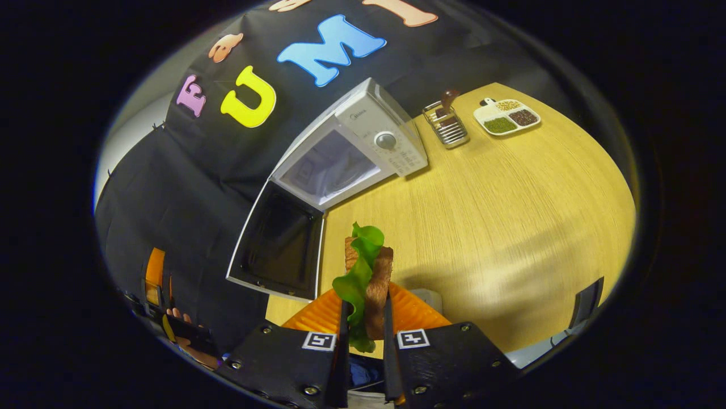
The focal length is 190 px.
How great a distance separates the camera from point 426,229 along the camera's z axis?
1.049 ft

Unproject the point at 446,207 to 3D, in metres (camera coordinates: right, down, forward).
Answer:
(0.151, -0.002, 0.316)

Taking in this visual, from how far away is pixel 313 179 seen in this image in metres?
0.56

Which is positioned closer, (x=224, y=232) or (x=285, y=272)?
(x=285, y=272)

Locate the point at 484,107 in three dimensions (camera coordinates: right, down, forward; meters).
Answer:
(0.335, -0.321, 0.353)

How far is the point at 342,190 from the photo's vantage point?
520 millimetres

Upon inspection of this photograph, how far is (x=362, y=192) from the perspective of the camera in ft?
1.72

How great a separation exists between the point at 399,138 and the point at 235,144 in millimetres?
873

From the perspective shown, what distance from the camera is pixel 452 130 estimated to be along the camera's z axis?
1.120 ft

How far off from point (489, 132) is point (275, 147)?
849 millimetres

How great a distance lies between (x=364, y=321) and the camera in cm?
9.9

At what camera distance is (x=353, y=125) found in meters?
0.32

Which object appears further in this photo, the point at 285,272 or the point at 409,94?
the point at 409,94

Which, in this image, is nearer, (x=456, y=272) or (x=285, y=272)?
(x=456, y=272)

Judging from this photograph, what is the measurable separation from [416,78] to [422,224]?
1.914ft

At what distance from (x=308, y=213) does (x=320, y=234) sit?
3.14 inches

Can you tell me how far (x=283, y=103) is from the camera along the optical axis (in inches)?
22.72
